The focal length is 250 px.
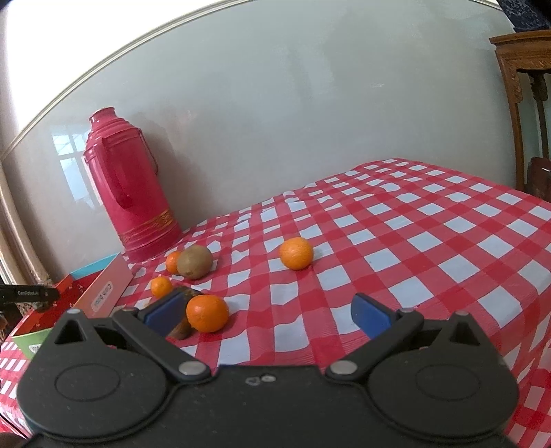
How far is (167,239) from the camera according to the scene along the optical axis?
0.530m

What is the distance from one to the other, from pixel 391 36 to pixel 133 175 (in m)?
0.746

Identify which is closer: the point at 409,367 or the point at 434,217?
the point at 409,367

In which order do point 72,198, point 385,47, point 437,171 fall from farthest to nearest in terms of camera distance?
point 72,198, point 385,47, point 437,171

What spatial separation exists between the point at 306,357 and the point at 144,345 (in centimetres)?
13.4

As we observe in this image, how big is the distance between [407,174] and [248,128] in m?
0.373

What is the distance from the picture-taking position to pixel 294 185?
2.050 feet

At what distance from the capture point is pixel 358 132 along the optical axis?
1.913 feet

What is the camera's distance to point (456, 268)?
0.182 meters

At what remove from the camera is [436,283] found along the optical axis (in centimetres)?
18.1

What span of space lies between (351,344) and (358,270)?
95 millimetres

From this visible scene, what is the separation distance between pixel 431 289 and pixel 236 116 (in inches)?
21.54

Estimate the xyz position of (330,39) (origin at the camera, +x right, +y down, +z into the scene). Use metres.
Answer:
(0.156, -0.491, 0.496)

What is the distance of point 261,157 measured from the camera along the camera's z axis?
0.599 m

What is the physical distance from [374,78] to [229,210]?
516 mm

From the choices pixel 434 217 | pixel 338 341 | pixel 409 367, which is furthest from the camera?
pixel 434 217

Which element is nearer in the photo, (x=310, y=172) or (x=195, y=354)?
(x=195, y=354)

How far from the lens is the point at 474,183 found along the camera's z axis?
0.304 metres

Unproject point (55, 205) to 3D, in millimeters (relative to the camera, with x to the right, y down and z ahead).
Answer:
(-680, -93, 604)

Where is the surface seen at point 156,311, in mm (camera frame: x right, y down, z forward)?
(-49, 34, 100)

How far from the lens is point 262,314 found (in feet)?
0.765

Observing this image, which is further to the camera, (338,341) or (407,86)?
(407,86)

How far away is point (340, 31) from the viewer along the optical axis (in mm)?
486
